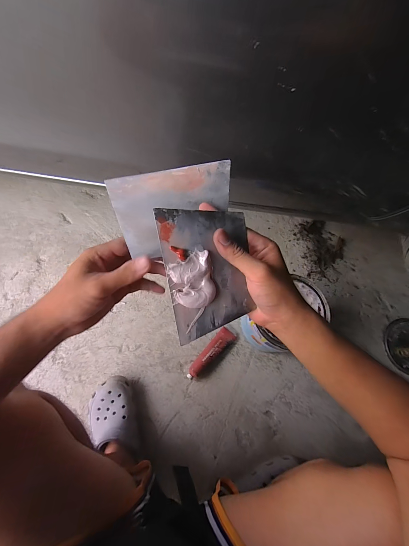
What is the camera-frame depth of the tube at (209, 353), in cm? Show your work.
Edge pixels: (231, 331), (186, 377)
Real size across the view: about 17.6 cm
Apparent size = sqrt((231 - 186)^2 + (377 - 331)^2) = 64 px
Focal length: about 250 px
Distance = focal length * real size / apparent size = 250 * 17.6 / 64 = 68.8 cm
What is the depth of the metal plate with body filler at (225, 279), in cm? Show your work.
Edge pixels: (160, 208), (187, 344)
Real size across the view: about 15.0 cm
Apparent size = sqrt((187 - 160)^2 + (344 - 208)^2) = 139 px
Distance = focal length * real size / apparent size = 250 * 15.0 / 139 = 27.0 cm
